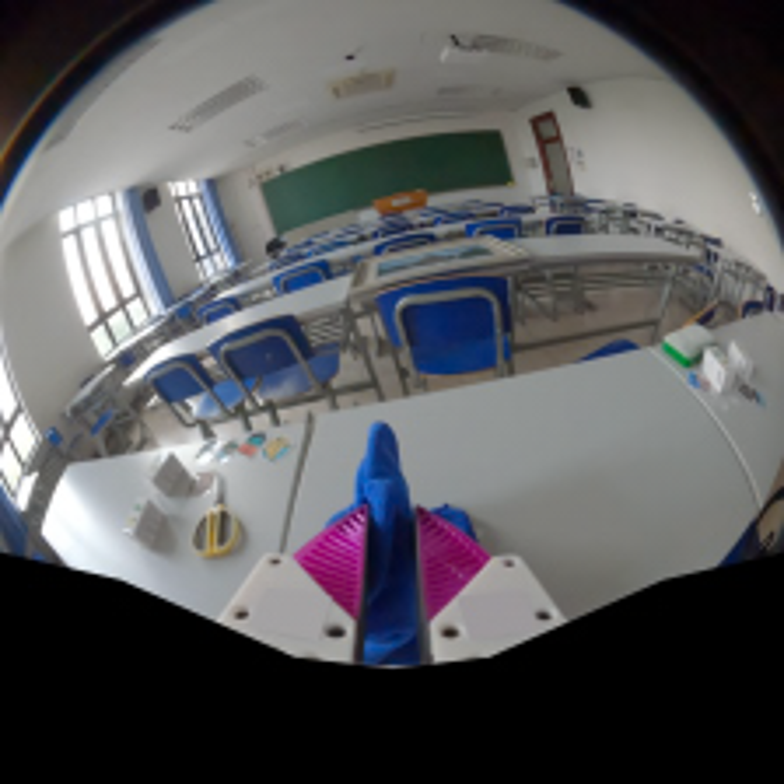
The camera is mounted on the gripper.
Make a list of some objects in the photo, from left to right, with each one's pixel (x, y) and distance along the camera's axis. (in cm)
- blue chair: [183, 386], 108.0 cm
- blue curtain: [208, 190], 461.6 cm
- blue chair: [218, 309], 172.8 cm
- yellow scissors: [218, 530], 32.4 cm
- small colorful card: [274, 449], 44.4 cm
- blue chair: [281, 365], 106.6 cm
- blue chair: [306, 274], 178.3 cm
- blue chair: [397, 243], 163.1 cm
- green chalkboard: [442, 162], 505.5 cm
- blue chair: [442, 327], 88.7 cm
- blue chair: [502, 229], 160.1 cm
- blue chair: [554, 225], 153.8 cm

